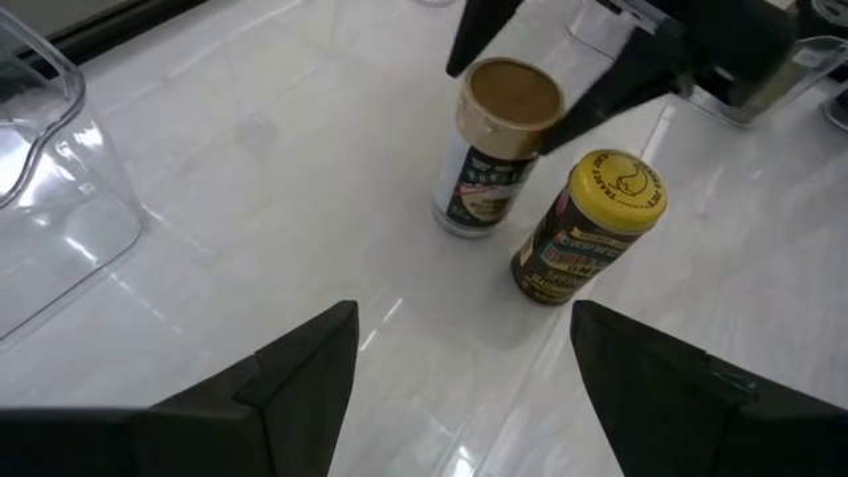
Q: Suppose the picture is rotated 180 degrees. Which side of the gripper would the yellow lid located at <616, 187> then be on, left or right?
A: Left
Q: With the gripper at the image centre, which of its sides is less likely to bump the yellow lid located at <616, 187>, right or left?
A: Left
